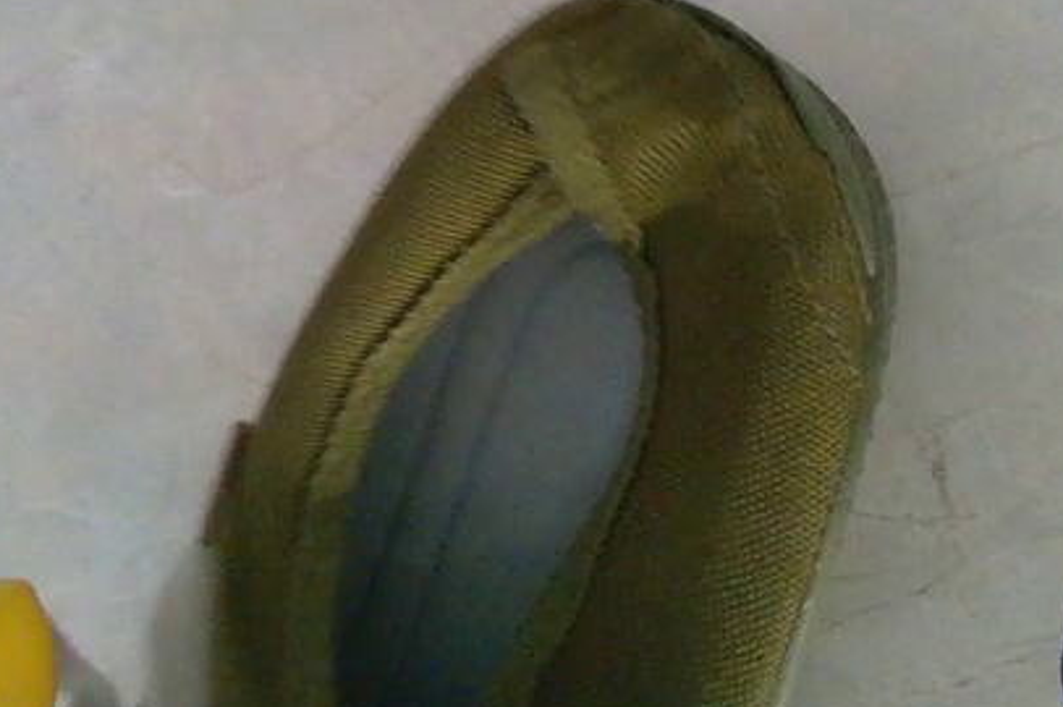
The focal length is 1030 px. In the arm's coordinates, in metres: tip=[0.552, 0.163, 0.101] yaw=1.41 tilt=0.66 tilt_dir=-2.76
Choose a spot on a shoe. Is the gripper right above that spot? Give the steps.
Shoe: pixel (535, 490)
Where the gripper would land: (740, 506)
Offset right in the image ≈ -0.036 m
Offset up in the image ≈ 0.001 m
Image right, in the arm's axes = (cos(yaw), sin(yaw)) = (cos(1.41), sin(1.41)) = (0.160, 0.987)
Image up, in the arm's axes = (-sin(yaw), cos(yaw)) = (-0.987, 0.160)
Move = offset right × image right + offset up × image up = -0.036 × (0.160, 0.987) + 0.001 × (-0.987, 0.160) = (-0.007, -0.035) m
New position = tip + move = (0.552, 0.163) + (-0.007, -0.035) = (0.545, 0.128) m
Length of the move = √((-0.007)² + (-0.035)²) = 0.036 m
Lined up (within 0.02 m)? 0.036 ≥ 0.02, so no
